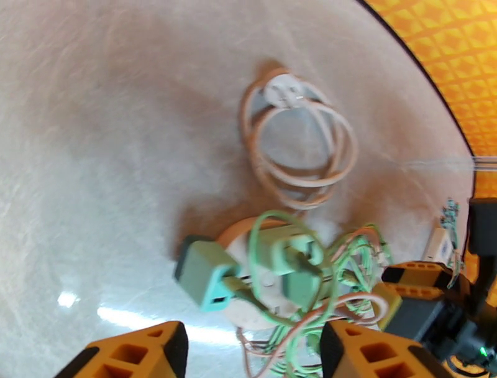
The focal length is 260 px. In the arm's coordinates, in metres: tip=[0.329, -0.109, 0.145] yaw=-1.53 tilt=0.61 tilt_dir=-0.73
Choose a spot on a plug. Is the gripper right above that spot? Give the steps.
Plug: at (204, 264)
Spot straight below the gripper: (191, 263)
Gap right in the image: about 0.005 m
Gap up in the image: about 0.002 m
Image right, in the arm's axes = (cos(yaw), sin(yaw)) = (cos(-1.53), sin(-1.53)) = (0.041, -0.999)
Image up, in the arm's axes = (-sin(yaw), cos(yaw)) = (0.999, 0.041)
Move = gap right * image right + gap up * image up = 0.005 * (0.041, -0.999) + 0.002 * (0.999, 0.041) = (0.002, -0.005) m
New position = tip + move = (0.329, -0.109) + (0.002, -0.005) = (0.331, -0.114) m
Length of the move = sqrt(0.002^2 + (-0.005)^2) = 0.005 m
Lined up (within 0.02 m)? 0.005 < 0.02, so yes
